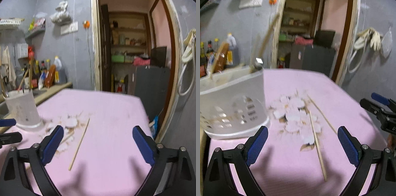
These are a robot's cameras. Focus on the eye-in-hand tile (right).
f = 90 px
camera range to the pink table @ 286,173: 11.7 cm
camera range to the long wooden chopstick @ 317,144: 17.1 cm
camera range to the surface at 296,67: 127.9 cm
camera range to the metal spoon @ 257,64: 12.3 cm
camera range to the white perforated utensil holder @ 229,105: 11.2 cm
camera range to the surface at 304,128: 20.3 cm
